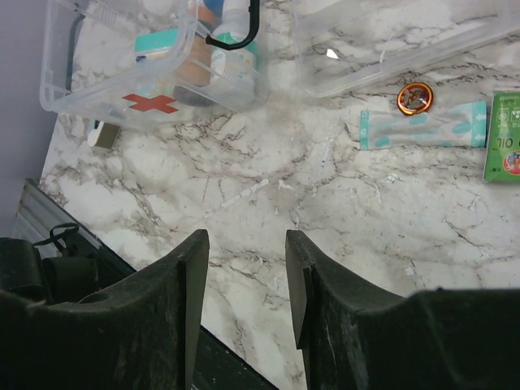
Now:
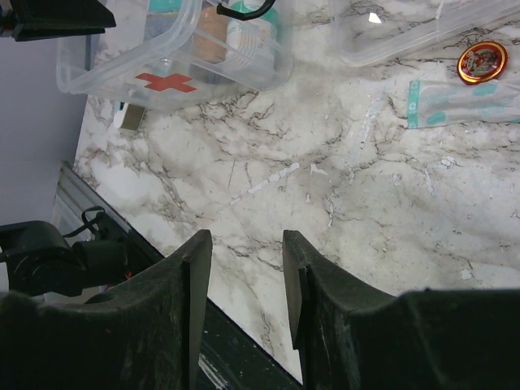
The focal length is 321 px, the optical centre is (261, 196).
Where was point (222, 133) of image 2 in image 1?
[196, 152]
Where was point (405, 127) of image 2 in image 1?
[358, 148]
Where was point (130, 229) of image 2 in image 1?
[101, 245]
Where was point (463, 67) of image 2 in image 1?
[401, 101]
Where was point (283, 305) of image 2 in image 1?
[255, 309]
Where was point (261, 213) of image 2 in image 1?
[233, 225]
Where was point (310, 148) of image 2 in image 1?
[278, 166]
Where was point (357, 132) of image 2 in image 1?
[319, 153]
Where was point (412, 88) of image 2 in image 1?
[362, 116]
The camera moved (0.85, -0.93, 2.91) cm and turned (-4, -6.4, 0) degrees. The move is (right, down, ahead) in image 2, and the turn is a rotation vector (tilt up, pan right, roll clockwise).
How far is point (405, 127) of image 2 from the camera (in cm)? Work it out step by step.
Match in image 1: (358, 148)
Lens distortion: small
With the camera's turn undone = (358, 148) rotated by (4, 6.4, 0) degrees = (400, 122)
Parallax in x = 400 - 405 = -5 px, too small to triangulate
Depth by eye ≈ 22.6 cm
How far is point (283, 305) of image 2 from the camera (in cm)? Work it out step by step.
Match in image 1: (255, 309)
Lens distortion: small
With the camera's turn undone = (255, 309) rotated by (4, 6.4, 0) degrees = (291, 285)
Parallax in y = 285 - 305 = -20 px
Pixels from centre = 285 - 196 = 89 px
Depth = (focal length · move down - pixels from centre · move ahead) / parallax = (321 · (-0.93) - 89 · 2.91) / (-20) = (-298.53 - 258.99) / (-20) = -557.52 / (-20) = 27.9 cm
